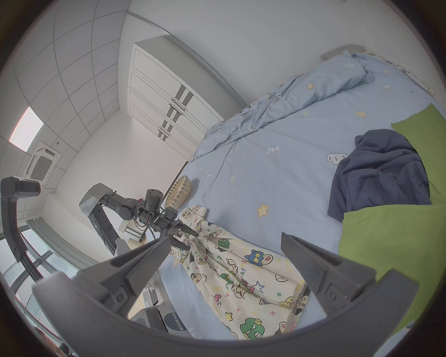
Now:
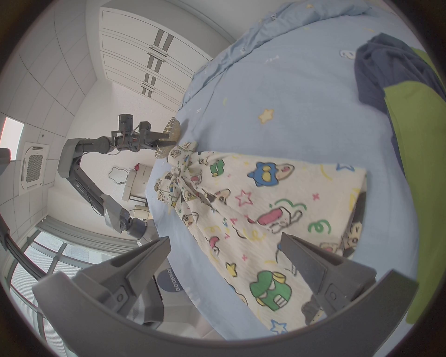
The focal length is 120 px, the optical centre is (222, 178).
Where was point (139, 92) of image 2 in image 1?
[155, 134]
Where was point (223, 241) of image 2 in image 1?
[224, 298]
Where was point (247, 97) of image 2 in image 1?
[251, 185]
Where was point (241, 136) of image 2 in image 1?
[243, 221]
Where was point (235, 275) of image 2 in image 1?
[231, 319]
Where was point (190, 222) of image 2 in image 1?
[198, 280]
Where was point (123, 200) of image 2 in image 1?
[120, 231]
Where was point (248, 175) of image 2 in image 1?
[245, 256]
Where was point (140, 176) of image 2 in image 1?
hidden
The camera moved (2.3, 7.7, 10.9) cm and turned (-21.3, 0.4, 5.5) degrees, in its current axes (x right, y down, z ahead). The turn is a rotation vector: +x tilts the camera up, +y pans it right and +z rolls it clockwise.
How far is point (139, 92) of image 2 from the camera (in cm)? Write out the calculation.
In image 1: (155, 134)
Lens distortion: too large to triangulate
Depth by eye ~ 167.7 cm
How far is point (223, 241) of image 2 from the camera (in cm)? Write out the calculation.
In image 1: (224, 298)
Lens distortion: too large to triangulate
Depth by eye ~ 17.5 cm
